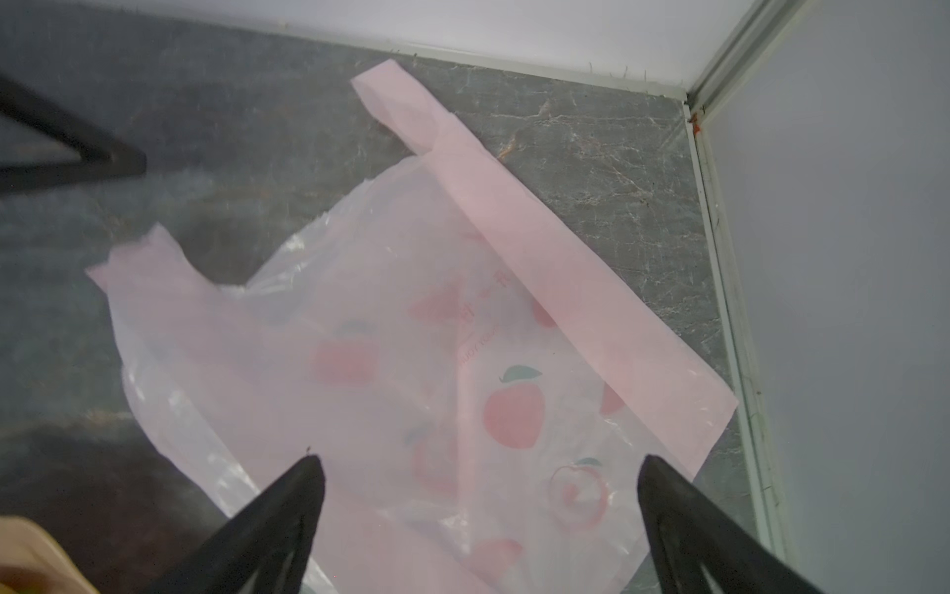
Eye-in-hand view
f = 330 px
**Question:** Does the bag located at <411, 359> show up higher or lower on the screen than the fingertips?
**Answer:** higher

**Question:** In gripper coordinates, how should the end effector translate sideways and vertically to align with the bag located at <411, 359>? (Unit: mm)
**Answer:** 58mm to the left, 91mm down

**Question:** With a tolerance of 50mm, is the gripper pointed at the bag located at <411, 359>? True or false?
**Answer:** false

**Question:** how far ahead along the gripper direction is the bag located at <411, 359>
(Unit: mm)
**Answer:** 170mm

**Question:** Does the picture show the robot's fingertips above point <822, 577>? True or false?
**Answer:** true

